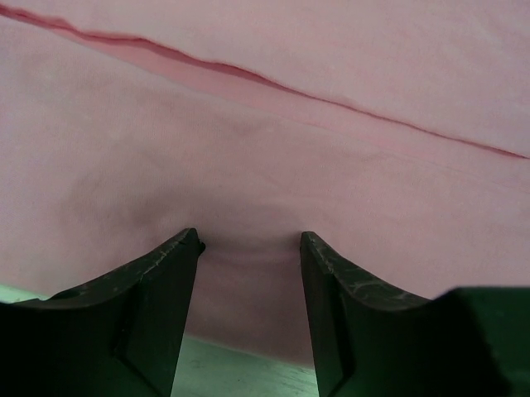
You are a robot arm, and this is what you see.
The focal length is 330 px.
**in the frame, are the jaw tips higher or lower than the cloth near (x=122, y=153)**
Lower

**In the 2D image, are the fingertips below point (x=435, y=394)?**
No

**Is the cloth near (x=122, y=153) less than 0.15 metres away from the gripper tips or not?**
Yes

